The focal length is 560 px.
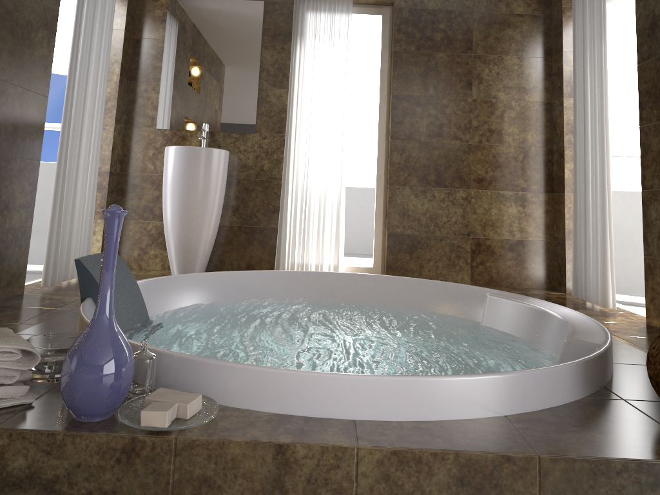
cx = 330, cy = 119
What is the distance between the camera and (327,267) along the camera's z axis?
4.15 metres

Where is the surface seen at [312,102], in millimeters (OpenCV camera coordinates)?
(-134, -135, 4363)

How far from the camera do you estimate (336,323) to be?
2.23 metres

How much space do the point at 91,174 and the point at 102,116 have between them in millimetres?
404

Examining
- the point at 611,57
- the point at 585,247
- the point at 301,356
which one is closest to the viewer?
the point at 301,356

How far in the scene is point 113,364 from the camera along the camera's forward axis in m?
1.07

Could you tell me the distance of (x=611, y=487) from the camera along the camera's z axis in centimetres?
101

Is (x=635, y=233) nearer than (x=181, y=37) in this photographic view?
Yes

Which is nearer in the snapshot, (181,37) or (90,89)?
(90,89)

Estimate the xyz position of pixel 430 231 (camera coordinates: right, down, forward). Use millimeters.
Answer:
(761, 849, 4232)

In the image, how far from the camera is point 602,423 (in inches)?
47.0

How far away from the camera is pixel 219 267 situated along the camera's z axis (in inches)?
164

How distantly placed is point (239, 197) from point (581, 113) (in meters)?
2.52

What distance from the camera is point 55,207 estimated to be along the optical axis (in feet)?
10.4

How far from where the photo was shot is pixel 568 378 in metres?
1.32

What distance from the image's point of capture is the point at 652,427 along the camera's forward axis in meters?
1.19

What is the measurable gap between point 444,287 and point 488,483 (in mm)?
1696

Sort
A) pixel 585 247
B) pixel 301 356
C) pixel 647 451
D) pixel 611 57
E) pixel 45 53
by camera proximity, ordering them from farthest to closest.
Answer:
pixel 611 57 → pixel 585 247 → pixel 45 53 → pixel 301 356 → pixel 647 451

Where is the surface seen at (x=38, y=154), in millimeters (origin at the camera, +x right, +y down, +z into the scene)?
(-1604, 193, 3070)

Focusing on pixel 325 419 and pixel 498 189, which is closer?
pixel 325 419

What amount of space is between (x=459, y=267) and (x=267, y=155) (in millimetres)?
1682

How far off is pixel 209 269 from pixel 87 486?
10.6 feet

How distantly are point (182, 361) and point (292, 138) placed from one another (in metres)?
3.10
